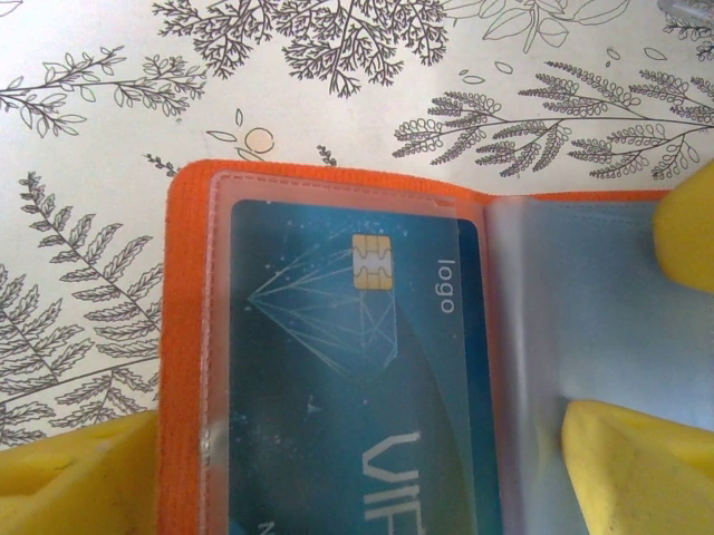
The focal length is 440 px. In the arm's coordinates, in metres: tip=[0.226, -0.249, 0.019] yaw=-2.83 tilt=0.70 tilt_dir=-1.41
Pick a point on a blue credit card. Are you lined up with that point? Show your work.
Blue credit card: at (335, 368)
Spot straight below the gripper: (369, 427)
Gap right in the picture ≈ -0.009 m
Gap up in the picture ≈ 0.012 m
Picture right, in the arm's axes = (cos(yaw), sin(yaw)) = (cos(-2.83), sin(-2.83)) = (-0.952, -0.307)
Picture up, in the arm's axes = (-sin(yaw), cos(yaw)) = (0.307, -0.952)
Move = gap right * picture right + gap up * picture up = -0.009 * (-0.952, -0.307) + 0.012 * (0.307, -0.952) = (0.012, -0.009) m
Goal = tip + move = (0.226, -0.249) + (0.012, -0.009) = (0.238, -0.258) m
Distance to move = sqrt(0.012^2 + (-0.009)^2) = 0.015 m
Lined up (within 0.02 m)? 0.015 < 0.02, so yes
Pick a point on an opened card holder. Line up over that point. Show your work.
Opened card holder: at (184, 334)
Spot straight below the gripper: (369, 427)
Gap right in the picture ≈ -0.034 m
Gap up in the picture ≈ 0.017 m
Picture right, in the arm's axes = (cos(yaw), sin(yaw)) = (cos(-2.83), sin(-2.83)) = (-0.952, -0.307)
Picture up, in the arm's axes = (-sin(yaw), cos(yaw)) = (0.307, -0.952)
Move = gap right * picture right + gap up * picture up = -0.034 * (-0.952, -0.307) + 0.017 * (0.307, -0.952) = (0.038, -0.006) m
Goal = tip + move = (0.226, -0.249) + (0.038, -0.006) = (0.264, -0.255) m
Distance to move = sqrt(0.038^2 + (-0.006)^2) = 0.038 m
Lined up before the move (within 0.02 m)? 0.038 >= 0.02, so no
